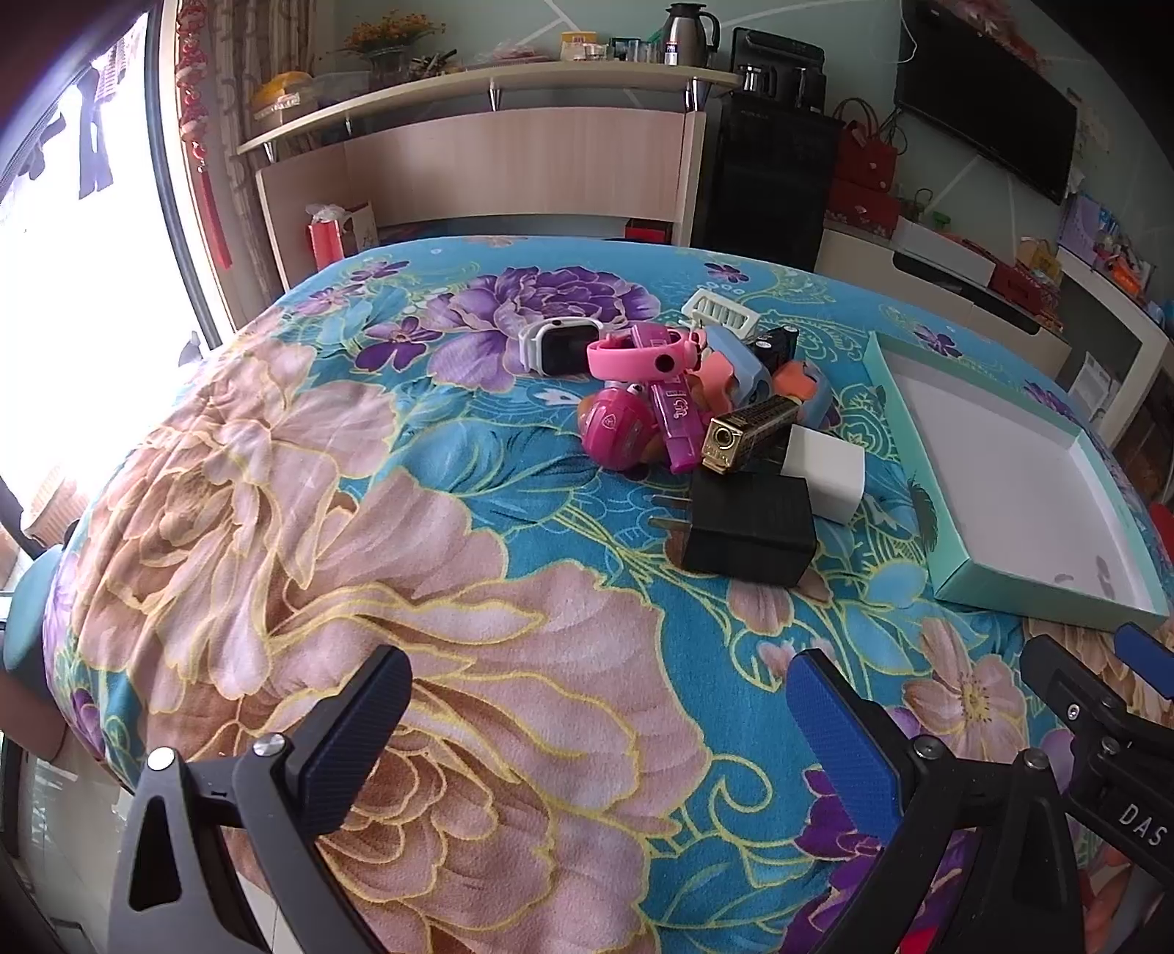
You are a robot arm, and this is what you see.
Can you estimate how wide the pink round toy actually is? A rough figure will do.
3 cm
